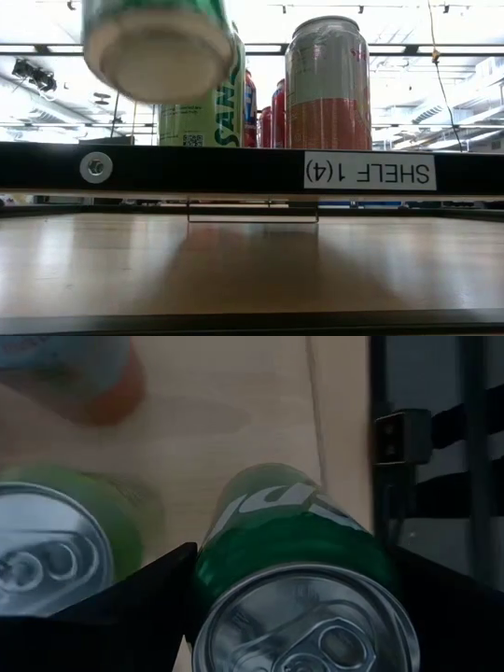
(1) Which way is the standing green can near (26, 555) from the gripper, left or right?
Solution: Looks like left.
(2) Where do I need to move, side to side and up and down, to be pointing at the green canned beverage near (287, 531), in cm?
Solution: It needs 0.3cm to the left and 2.2cm up.
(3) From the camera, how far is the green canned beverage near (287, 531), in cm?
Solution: Somewhere near 8.0cm.
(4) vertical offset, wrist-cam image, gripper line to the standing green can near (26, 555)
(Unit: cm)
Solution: Approximately 0.9cm up.
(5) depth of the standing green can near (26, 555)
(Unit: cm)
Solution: The standing green can near (26, 555) sits about 9.3cm away.
